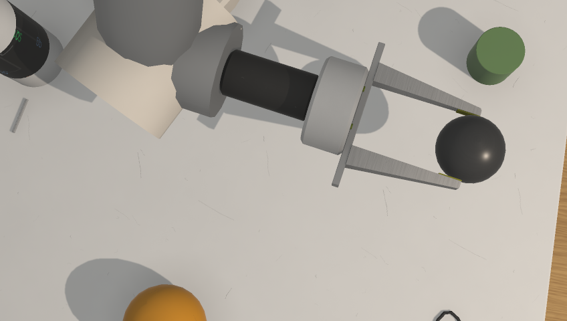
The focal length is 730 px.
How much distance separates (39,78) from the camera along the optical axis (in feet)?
2.36

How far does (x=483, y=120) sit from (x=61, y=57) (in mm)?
348

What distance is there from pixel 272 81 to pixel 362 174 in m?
0.16

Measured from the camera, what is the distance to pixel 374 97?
2.361 feet

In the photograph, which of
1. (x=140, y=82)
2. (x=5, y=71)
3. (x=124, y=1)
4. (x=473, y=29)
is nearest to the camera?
(x=124, y=1)

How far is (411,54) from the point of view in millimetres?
722

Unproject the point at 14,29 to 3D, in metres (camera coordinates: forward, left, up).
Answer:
(0.628, 0.230, 0.112)

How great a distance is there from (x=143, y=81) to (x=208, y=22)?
71 mm

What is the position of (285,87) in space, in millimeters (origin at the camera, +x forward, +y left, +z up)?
(603, -2, 60)

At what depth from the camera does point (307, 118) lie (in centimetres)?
58.9

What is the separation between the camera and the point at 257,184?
2.355ft

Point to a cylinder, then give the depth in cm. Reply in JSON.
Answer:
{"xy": [495, 55], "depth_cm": 66.8}

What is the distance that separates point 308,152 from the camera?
718mm

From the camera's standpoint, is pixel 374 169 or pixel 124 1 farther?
pixel 374 169

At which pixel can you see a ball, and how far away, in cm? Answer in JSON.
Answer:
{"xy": [470, 148], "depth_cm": 58.3}

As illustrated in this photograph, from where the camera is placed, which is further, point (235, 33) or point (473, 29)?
point (473, 29)

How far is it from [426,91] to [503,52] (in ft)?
0.34

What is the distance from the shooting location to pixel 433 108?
71.5 centimetres

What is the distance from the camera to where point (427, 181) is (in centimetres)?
60.0
